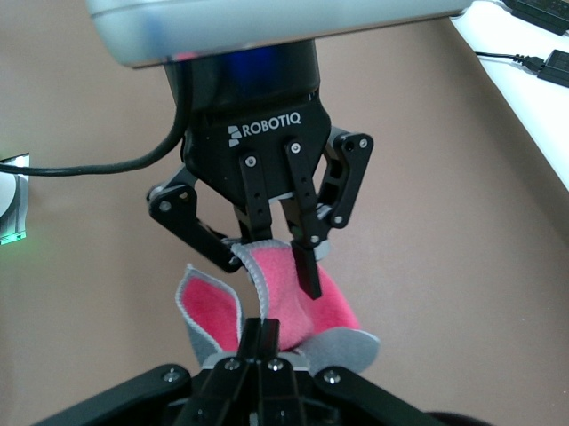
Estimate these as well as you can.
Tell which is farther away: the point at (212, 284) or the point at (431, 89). The point at (431, 89)
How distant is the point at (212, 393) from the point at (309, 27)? 12.0 centimetres
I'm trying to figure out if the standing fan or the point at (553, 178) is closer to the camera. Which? Standing fan not found
